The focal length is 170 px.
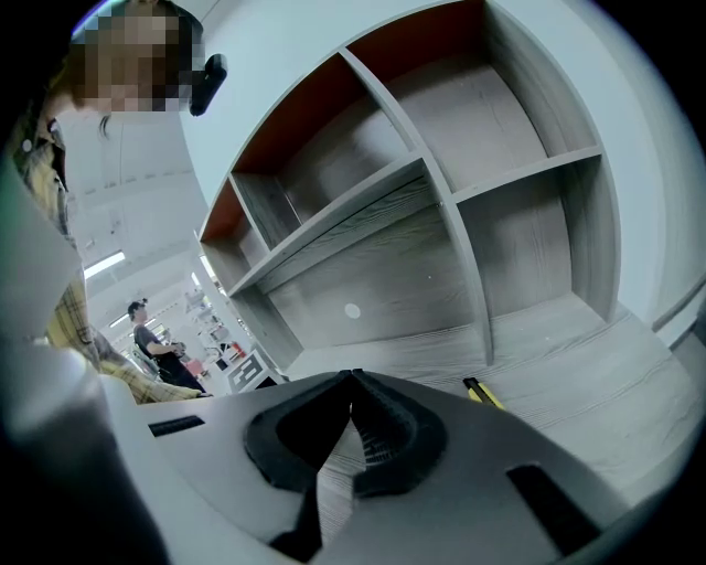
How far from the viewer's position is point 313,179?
0.346m

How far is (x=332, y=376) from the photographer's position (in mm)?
98

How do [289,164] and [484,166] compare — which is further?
[289,164]

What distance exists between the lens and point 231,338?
3305mm

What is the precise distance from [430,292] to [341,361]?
31.5 centimetres

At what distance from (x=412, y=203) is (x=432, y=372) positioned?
32.5 cm

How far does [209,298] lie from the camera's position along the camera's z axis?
3025 mm

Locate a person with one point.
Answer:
(151,340)

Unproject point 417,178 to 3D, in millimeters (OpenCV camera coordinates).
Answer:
(113, -194, 254)

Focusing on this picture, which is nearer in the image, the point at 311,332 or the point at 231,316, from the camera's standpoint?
the point at 311,332

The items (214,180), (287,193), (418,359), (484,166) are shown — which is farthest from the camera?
(214,180)

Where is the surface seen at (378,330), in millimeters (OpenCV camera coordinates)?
(72, 123, 463)

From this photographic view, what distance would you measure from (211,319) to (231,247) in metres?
4.021

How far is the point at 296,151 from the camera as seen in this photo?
0.323m

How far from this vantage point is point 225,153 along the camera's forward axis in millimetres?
393

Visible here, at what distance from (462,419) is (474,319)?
0.333 metres

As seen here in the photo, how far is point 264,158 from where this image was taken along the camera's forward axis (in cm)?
28.7

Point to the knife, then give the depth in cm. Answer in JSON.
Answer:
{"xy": [483, 393], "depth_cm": 18.5}

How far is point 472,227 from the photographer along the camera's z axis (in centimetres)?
26.9
